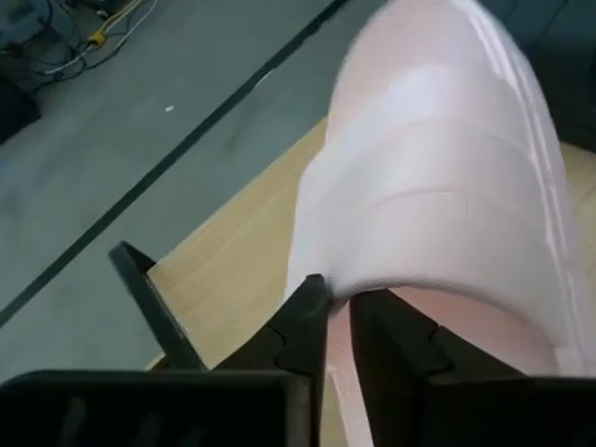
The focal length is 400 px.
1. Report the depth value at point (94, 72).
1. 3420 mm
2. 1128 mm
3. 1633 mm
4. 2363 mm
4
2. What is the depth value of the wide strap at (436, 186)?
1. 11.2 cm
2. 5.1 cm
1
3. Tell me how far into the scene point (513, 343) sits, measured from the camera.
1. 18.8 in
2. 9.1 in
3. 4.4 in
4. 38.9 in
3
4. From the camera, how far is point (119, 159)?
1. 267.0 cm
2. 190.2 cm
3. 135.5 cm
2
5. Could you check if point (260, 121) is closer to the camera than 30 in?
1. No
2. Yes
1
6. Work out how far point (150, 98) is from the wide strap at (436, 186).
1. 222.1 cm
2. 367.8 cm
1
